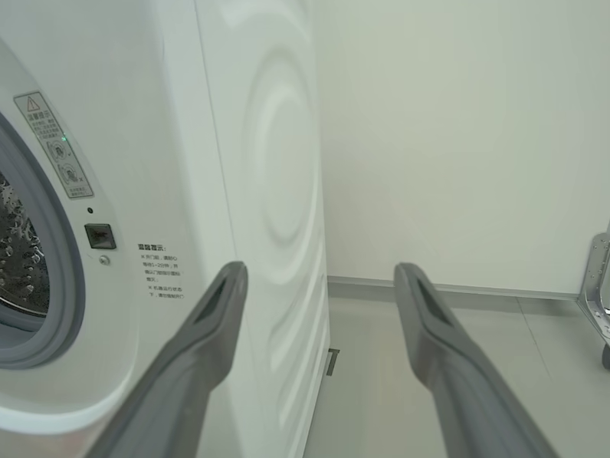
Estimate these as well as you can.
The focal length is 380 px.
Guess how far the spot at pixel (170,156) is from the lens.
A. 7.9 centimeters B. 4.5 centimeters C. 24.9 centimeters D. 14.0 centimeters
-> C
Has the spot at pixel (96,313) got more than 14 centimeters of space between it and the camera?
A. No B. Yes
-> B
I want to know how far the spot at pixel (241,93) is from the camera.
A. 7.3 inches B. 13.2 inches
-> B
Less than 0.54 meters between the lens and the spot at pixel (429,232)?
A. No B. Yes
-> A
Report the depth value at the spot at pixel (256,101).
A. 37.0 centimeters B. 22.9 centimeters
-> A
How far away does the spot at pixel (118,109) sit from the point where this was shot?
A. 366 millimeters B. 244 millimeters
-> B
